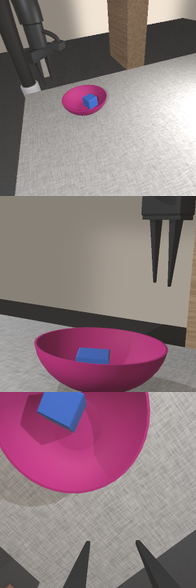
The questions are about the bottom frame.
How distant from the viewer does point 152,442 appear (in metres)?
0.24

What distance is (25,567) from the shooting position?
288mm

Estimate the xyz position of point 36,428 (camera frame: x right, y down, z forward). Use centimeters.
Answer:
(-8.6, -8.5, 23.0)

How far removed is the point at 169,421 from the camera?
239 millimetres

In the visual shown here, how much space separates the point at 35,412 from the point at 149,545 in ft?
0.89

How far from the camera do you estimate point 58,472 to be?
0.23 meters

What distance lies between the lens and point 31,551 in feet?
0.92

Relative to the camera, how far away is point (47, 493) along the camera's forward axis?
0.856 ft

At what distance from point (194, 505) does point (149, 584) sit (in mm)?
1397

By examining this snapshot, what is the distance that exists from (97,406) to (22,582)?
1564mm

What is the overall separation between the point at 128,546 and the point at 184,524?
10.3 cm

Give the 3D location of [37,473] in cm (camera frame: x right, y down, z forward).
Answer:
(-7.8, -2.1, 21.3)

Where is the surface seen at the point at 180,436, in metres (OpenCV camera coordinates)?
(0.125, -0.081, 0.244)

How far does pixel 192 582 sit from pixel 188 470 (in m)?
1.55

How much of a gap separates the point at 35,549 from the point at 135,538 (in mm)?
171

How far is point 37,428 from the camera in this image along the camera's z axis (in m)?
0.23

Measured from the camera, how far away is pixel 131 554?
284 millimetres

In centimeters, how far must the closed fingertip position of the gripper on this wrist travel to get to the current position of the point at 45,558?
19.5

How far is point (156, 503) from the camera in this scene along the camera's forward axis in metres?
0.27
